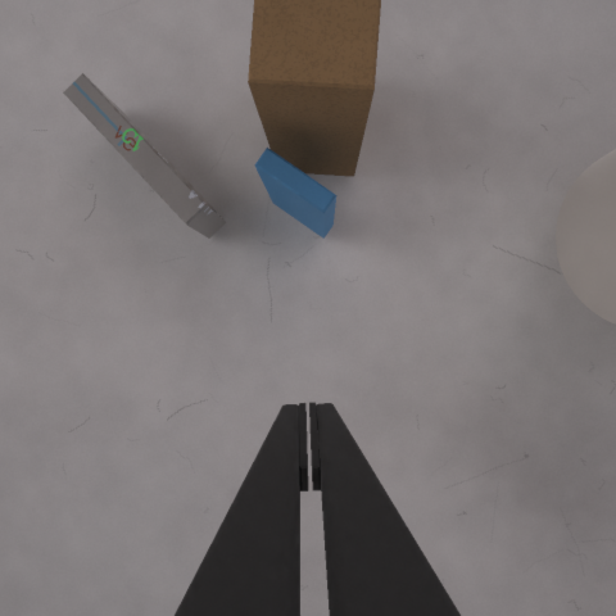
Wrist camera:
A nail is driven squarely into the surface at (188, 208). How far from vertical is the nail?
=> About 1 deg
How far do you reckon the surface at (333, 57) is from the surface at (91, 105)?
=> About 114 mm
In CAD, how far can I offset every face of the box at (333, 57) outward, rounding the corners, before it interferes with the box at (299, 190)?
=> About 9 mm
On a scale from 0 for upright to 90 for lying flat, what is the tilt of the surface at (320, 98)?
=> About 0 deg
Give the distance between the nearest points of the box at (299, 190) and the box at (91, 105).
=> About 25 mm
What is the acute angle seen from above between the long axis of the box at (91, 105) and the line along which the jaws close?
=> About 49 deg
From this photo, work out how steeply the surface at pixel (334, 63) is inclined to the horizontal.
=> About 0 deg
